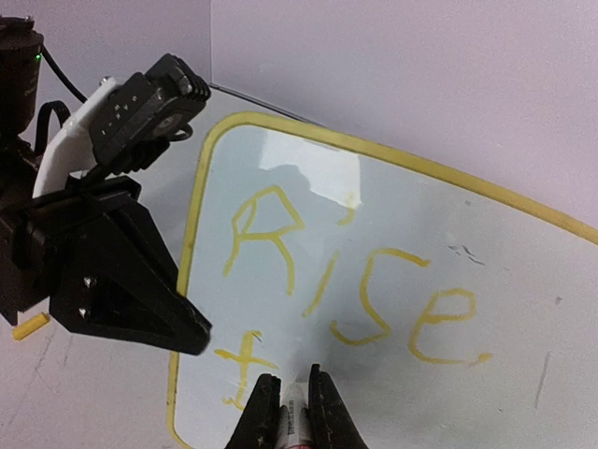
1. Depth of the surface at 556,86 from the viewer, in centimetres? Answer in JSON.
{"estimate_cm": 29.7}
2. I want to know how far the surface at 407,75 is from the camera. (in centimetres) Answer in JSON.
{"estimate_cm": 43.4}
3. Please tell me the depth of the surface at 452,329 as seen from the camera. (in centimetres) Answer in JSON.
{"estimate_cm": 11.7}
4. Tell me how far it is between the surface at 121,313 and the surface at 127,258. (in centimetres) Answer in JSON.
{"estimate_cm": 3.6}
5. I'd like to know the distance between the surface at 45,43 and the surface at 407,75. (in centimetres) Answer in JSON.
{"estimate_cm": 58.4}
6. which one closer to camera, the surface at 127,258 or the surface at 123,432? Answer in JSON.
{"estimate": "surface at 127,258"}
